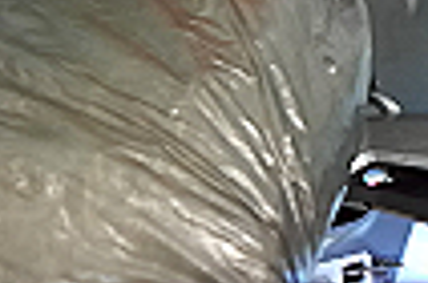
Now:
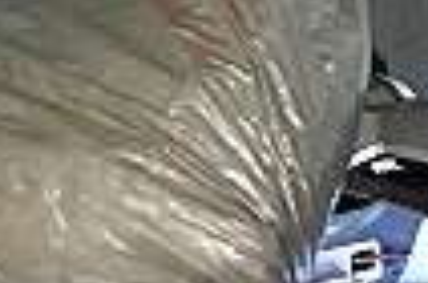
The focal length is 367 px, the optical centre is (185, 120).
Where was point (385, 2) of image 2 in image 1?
[372, 17]
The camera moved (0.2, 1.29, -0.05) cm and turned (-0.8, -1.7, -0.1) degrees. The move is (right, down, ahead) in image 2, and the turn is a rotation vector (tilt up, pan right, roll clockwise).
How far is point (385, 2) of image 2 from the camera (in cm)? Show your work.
In image 1: (372, 17)
Lens distortion: small
With the camera's turn undone = (372, 17) rotated by (0.8, 1.7, 0.1) degrees = (387, 10)
Shift in y = 10 - 2 = 8 px, too small to triangulate
Depth ≈ 51.4 cm
